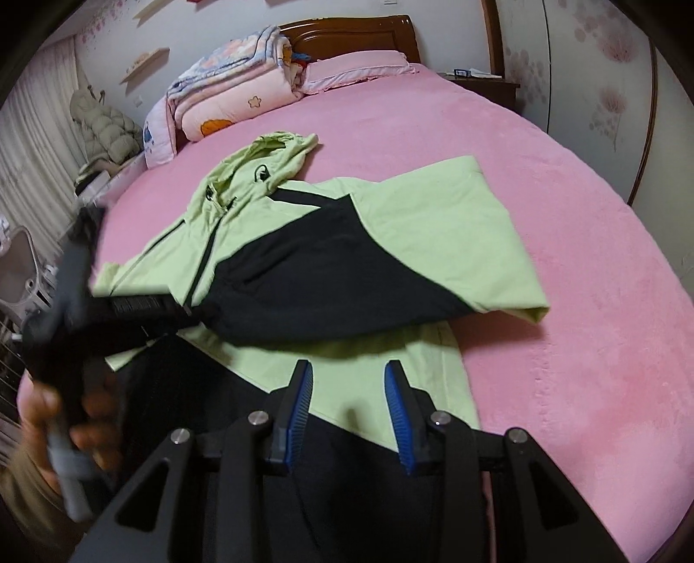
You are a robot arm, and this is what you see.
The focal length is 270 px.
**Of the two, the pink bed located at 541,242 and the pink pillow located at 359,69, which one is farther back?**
The pink pillow sits farther back.

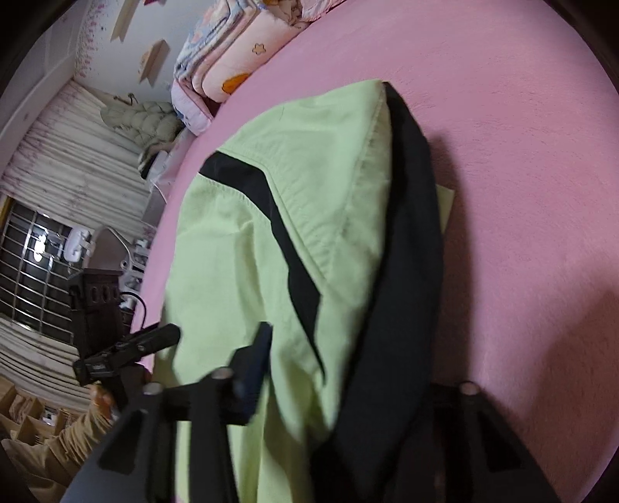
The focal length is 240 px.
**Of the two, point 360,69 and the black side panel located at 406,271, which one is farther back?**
Point 360,69 sits farther back.

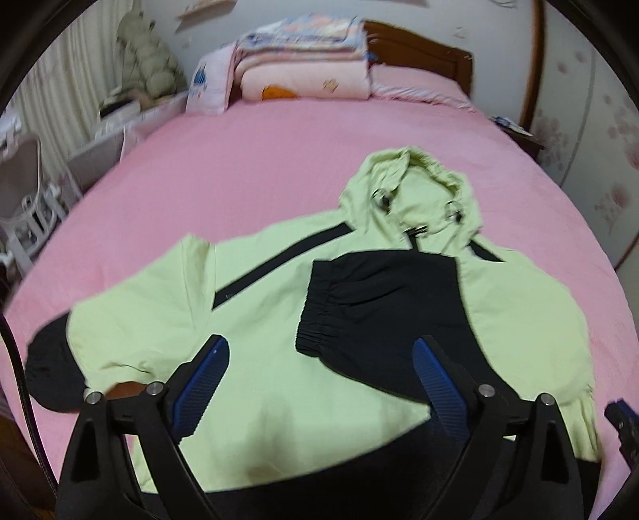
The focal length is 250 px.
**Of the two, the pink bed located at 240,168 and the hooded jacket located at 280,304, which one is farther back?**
The pink bed sits farther back.

